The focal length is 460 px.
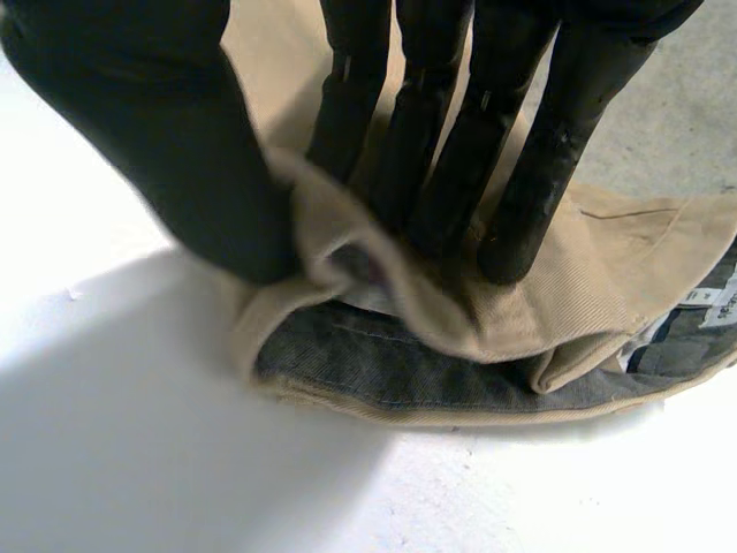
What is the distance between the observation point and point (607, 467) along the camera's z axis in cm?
16.1

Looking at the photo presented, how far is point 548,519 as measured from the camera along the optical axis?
131mm

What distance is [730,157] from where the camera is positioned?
0.537 meters

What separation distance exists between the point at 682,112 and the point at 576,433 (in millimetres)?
550

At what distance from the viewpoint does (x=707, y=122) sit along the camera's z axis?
53.6 cm

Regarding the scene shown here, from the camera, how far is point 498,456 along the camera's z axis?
0.140 metres

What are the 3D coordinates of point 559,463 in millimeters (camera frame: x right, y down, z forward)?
(65, 64, 151)

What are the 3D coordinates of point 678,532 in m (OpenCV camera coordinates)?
(0.107, 0.088, 0.153)

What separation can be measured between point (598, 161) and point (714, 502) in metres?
0.515

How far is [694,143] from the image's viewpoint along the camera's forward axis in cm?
54.7

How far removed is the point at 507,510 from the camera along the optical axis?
12.6 centimetres

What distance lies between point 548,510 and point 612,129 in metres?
0.579

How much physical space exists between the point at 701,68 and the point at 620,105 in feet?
0.286

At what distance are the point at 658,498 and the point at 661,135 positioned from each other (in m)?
0.539

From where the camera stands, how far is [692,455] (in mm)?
187

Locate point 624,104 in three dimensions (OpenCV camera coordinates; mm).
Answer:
(327, -212, 566)

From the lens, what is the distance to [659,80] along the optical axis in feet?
1.781
